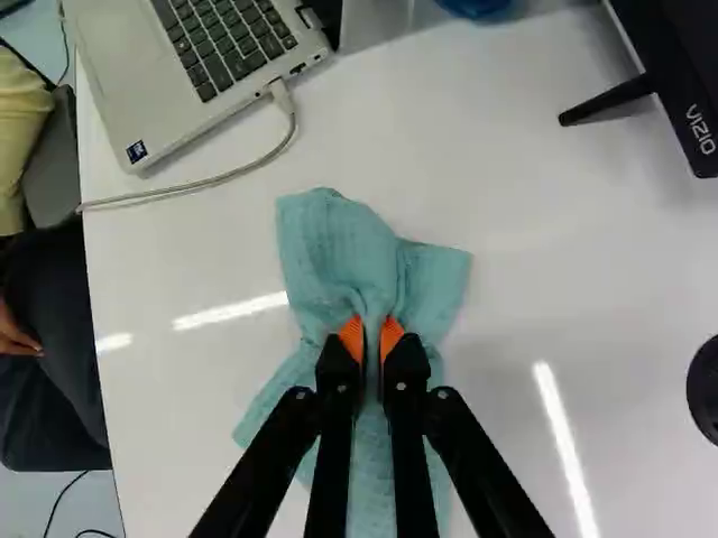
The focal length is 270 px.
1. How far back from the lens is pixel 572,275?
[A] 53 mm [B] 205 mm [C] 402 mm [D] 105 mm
B
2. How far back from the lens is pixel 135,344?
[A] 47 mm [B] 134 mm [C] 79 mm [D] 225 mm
D
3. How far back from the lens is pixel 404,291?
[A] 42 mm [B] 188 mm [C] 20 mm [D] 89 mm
B
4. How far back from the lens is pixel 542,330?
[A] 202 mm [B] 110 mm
A
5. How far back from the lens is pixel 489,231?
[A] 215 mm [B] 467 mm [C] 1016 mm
A
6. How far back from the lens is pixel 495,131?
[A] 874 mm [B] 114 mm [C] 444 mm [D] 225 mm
D
